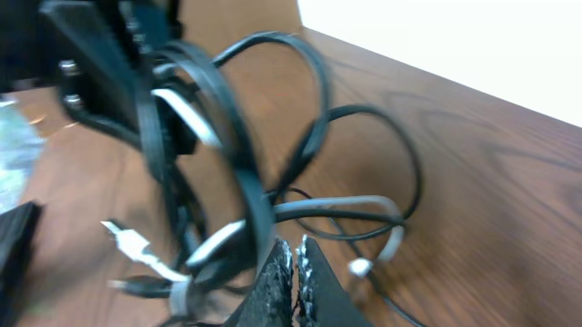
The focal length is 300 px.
nearest to cam (point (173, 152)|point (473, 67)) = point (173, 152)
nearest to cam (point (382, 262)|point (517, 132)) = point (382, 262)
nearest to cam (point (388, 143)|point (433, 225)) = point (433, 225)
